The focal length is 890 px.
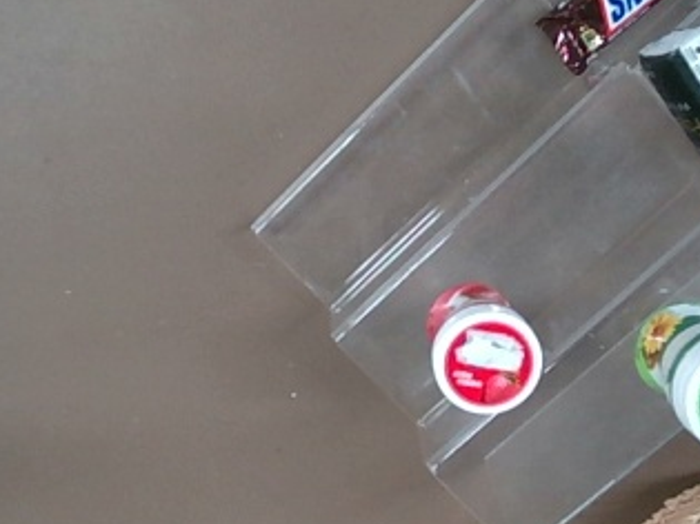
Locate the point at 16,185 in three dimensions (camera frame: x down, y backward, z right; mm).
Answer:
(-49, -583, -217)

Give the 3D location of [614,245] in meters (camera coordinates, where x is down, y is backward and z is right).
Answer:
(-0.011, -0.581, 0.173)

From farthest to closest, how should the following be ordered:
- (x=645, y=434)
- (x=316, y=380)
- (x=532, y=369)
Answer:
(x=316, y=380), (x=645, y=434), (x=532, y=369)

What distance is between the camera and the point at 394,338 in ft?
1.86

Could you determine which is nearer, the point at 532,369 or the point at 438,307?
the point at 532,369

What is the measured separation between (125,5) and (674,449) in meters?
0.47

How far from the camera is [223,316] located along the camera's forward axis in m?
0.59

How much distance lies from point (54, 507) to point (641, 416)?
413 mm

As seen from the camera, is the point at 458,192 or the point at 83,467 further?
the point at 83,467

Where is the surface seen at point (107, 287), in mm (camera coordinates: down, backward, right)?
(17, -593, -163)

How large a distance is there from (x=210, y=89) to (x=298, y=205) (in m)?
0.09

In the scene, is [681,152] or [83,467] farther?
[83,467]

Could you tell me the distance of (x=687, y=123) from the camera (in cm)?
47.7

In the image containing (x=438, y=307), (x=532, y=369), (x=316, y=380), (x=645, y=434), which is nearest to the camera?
(x=532, y=369)

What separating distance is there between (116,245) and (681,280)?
0.37 m

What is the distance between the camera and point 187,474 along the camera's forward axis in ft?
2.02

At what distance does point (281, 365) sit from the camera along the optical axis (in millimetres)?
600

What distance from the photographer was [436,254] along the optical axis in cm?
56.4

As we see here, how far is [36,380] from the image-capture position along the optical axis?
607 mm

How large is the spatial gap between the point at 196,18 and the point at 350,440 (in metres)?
0.29

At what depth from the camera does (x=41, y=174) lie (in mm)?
580

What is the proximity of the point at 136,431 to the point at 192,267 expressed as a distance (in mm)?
126

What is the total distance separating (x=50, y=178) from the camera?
581 millimetres
